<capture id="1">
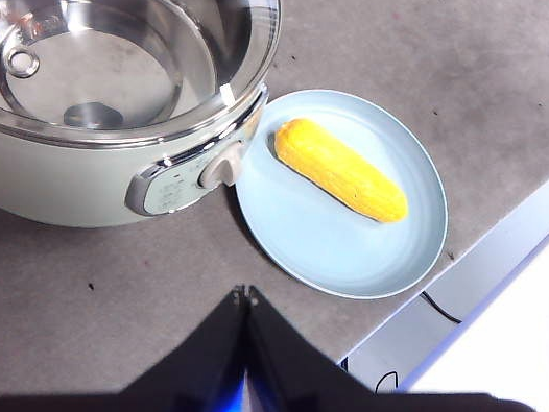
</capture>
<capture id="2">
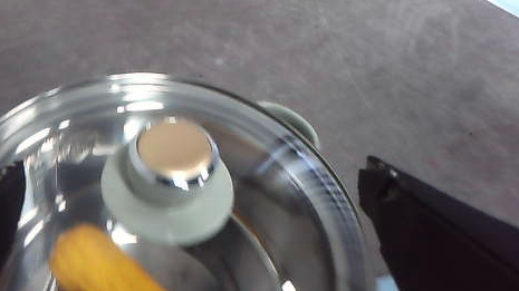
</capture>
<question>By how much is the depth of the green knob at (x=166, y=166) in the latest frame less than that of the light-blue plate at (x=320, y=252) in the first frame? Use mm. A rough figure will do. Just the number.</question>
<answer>151</answer>
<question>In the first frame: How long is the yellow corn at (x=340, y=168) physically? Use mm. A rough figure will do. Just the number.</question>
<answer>135</answer>
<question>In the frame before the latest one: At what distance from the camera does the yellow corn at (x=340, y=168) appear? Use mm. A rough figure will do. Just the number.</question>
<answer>408</answer>
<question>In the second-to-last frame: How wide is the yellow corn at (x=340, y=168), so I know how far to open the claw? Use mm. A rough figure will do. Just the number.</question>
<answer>44</answer>
